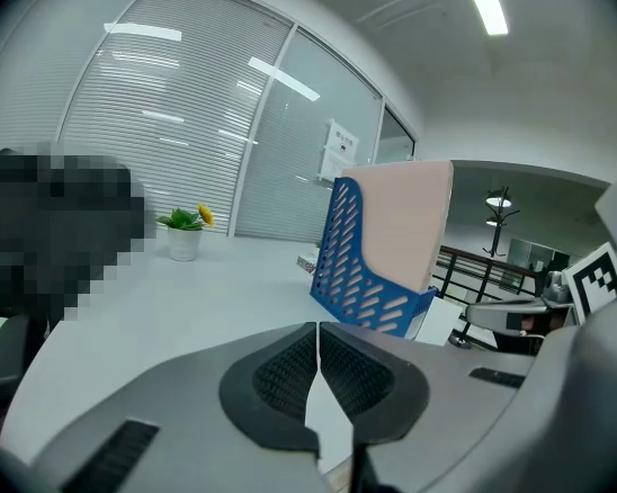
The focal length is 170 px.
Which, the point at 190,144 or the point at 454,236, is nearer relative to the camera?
the point at 190,144

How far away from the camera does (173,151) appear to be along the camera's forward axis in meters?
0.655

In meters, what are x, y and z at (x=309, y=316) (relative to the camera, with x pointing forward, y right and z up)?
(0.336, 0.000, -0.145)

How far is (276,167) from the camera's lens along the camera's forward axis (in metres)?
0.986

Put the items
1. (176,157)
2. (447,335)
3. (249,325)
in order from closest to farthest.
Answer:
(249,325) < (447,335) < (176,157)

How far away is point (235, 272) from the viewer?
1.530 ft

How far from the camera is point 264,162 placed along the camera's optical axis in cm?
93.9

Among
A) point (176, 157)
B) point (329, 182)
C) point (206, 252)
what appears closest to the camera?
point (206, 252)

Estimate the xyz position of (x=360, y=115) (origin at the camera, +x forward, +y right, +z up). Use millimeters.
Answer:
(1229, 452, 1158)

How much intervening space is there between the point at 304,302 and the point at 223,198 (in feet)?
2.531

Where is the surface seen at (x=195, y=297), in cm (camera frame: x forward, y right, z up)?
(30.3, -22.8, -10.4)

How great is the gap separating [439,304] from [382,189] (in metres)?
0.502

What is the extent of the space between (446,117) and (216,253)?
328.3cm

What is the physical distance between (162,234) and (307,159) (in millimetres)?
959

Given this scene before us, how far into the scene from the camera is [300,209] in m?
1.160

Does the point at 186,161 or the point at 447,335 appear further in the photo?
the point at 186,161

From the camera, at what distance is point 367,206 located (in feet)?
0.991

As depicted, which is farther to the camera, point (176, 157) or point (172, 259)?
point (176, 157)

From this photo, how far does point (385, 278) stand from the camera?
0.845ft

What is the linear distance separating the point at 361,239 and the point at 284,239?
2.903 feet

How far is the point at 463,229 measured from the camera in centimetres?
190.6

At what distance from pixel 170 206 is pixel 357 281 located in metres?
0.931

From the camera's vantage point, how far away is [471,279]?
187.9 centimetres
